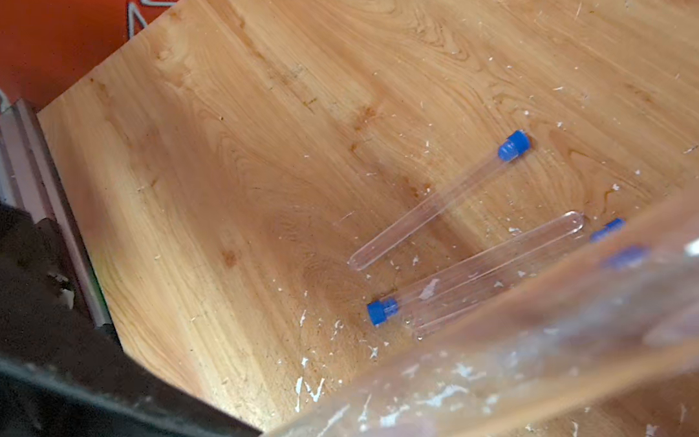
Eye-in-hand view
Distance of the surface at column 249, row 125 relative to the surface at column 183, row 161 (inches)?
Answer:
3.0 in
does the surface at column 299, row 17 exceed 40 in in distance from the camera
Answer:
no
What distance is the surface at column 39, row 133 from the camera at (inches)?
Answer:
21.5 in
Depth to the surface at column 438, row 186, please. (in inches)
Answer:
13.9 in
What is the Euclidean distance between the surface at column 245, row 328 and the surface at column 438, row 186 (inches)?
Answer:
7.4 in
